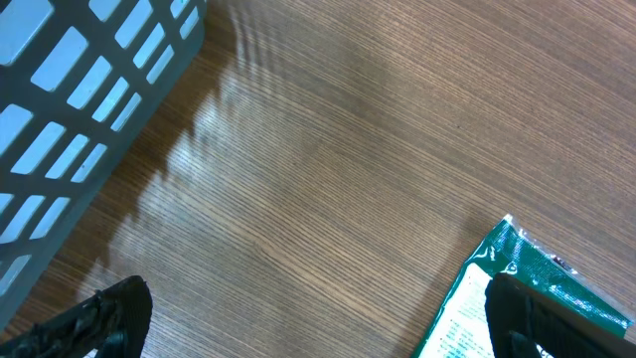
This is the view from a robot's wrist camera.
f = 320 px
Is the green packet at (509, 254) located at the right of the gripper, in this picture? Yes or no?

Yes

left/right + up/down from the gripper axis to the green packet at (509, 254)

Right 14.9 centimeters and down 8.9 centimeters

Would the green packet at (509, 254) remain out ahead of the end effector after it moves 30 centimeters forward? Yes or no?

No

